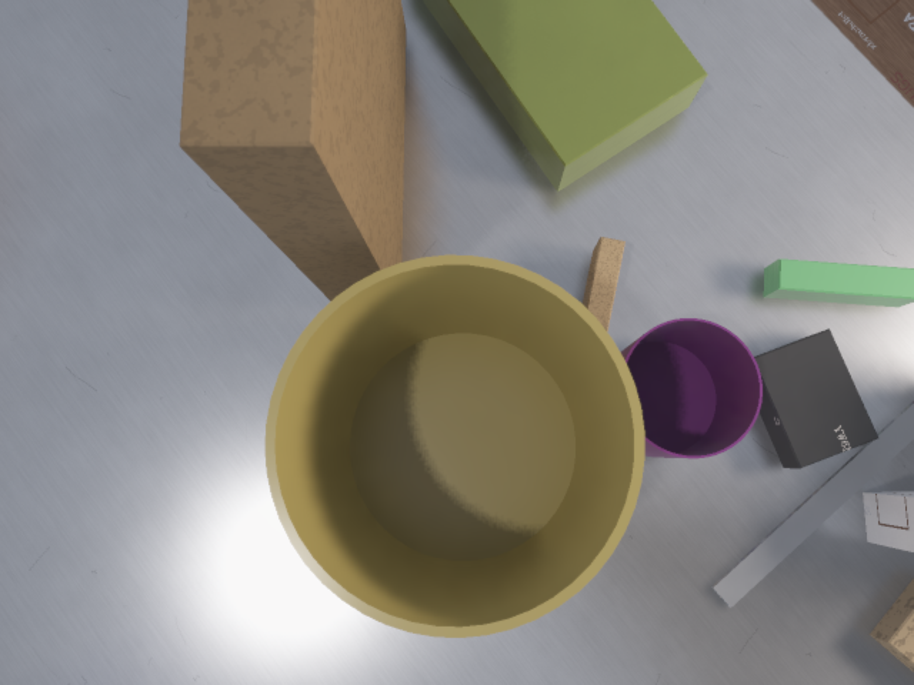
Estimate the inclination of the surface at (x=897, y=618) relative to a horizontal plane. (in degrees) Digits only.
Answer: 89
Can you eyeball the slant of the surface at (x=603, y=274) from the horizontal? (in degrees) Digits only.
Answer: 1
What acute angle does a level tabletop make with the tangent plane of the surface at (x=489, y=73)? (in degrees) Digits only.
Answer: 89
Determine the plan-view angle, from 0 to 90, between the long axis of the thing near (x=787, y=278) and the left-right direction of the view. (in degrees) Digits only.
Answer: 5
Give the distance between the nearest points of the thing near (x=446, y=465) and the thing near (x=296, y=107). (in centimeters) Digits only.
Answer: 1.3
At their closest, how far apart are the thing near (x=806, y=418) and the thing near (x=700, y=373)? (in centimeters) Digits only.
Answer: 1.6
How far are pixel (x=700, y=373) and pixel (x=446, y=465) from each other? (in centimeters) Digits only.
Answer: 13.3
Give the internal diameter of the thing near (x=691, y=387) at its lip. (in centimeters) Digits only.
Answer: 5.6
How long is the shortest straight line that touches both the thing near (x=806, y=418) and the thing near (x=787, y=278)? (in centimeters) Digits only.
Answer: 1.7
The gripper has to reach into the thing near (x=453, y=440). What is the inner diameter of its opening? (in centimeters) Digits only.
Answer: 11.9
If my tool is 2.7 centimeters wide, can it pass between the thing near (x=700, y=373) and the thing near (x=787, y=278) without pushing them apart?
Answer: yes
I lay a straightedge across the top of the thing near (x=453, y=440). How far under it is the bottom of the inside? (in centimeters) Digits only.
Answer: 13.1
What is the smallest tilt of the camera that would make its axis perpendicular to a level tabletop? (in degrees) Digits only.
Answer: 8
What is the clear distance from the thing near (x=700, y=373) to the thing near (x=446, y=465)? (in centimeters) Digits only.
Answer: 0.8
